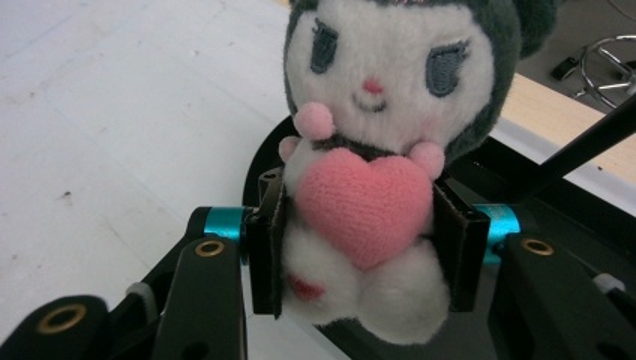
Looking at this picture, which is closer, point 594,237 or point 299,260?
point 299,260

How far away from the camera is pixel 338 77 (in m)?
0.076

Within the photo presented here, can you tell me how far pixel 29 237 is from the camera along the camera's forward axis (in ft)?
0.733

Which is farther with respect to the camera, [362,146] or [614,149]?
[614,149]

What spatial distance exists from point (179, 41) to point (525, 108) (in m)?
0.310

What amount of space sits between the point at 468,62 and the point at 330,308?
0.214 ft

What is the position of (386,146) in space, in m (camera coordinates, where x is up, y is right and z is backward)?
(0.008, 0.017, -0.082)

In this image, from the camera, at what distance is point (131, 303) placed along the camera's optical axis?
0.201 ft

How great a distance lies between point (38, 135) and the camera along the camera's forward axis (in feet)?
0.853

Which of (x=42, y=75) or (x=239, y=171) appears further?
(x=42, y=75)

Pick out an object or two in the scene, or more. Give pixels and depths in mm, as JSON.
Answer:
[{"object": "plush toy", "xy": [380, 161], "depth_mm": 80}, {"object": "pink heart", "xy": [365, 204], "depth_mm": 74}]

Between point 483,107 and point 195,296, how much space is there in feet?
0.242

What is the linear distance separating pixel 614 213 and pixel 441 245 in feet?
0.560

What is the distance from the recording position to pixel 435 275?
7.8cm

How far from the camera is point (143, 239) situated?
0.219 metres

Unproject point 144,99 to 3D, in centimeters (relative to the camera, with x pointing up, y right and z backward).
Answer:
(6.6, -14.4, -27.0)

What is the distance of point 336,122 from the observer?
82 millimetres

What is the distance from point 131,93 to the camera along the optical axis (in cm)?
27.4
